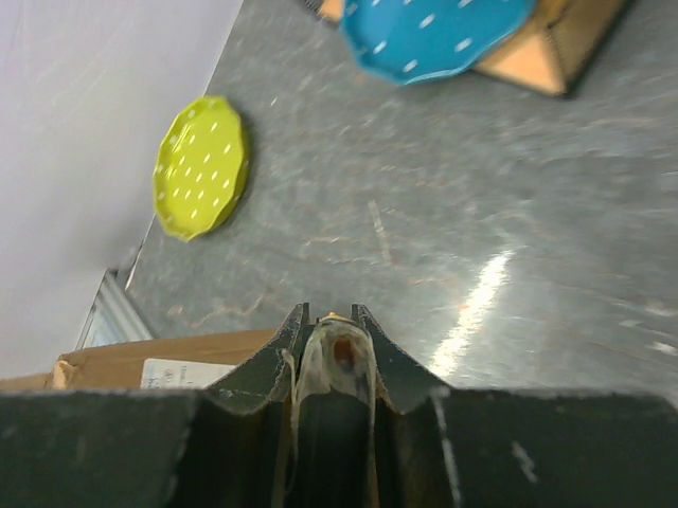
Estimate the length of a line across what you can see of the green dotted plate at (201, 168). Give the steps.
True size ≈ 18.7 cm
Opposite edges: (200, 98), (200, 234)
Size in the image = 234 − 98 = 136 px
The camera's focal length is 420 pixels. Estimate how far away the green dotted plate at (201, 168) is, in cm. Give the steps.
Distance from the camera = focal length × true size ÷ size in the image = 420 × 18.7 ÷ 136 = 57.8 cm
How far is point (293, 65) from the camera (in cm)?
49.6
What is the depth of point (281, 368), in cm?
8.8
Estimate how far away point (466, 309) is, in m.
0.34
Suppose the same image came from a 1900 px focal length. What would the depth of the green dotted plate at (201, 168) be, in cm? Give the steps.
Distance from the camera = focal length × true size ÷ size in the image = 1900 × 18.7 ÷ 136 = 261.2 cm
